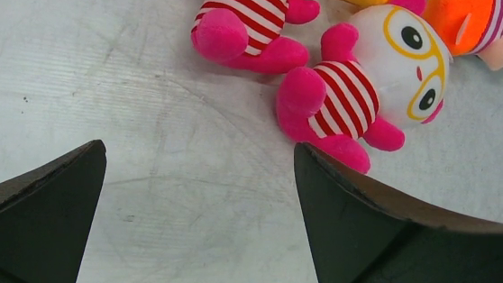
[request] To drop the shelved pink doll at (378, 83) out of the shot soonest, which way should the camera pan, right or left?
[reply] Left.
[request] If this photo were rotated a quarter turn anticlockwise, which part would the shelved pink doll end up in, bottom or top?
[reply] Top.
